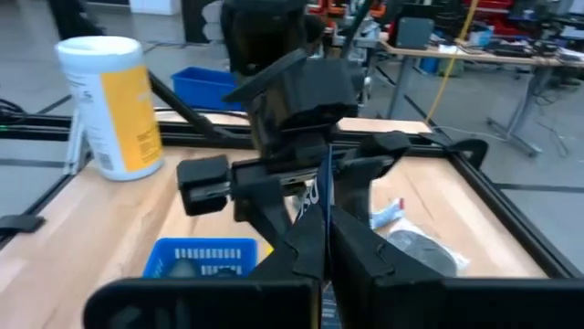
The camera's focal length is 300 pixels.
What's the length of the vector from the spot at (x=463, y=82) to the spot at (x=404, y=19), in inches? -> 108.0 inches
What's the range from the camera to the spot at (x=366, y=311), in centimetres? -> 6.2 centimetres
